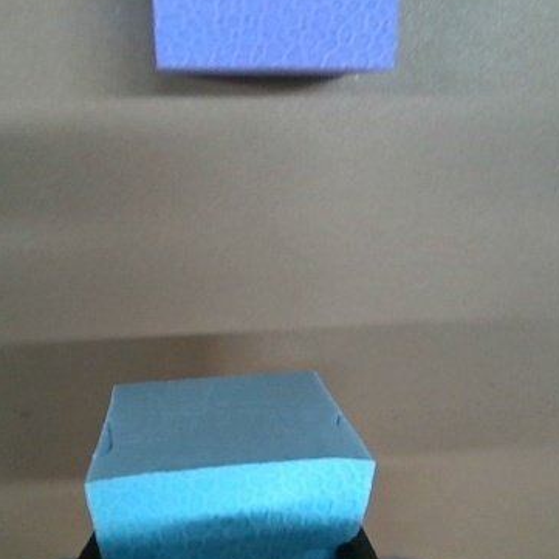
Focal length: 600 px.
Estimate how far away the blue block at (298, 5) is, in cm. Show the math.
Physical span ≈ 5.8 cm
Opposite edges: (154, 5), (397, 5)
Span in the image = 397 - 154 = 243 px
Distance = focal length · physical span / span in the image = 600 · 5.8 / 243 = 14.3 cm
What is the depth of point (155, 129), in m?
0.203
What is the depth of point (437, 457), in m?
0.262
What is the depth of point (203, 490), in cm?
11.9
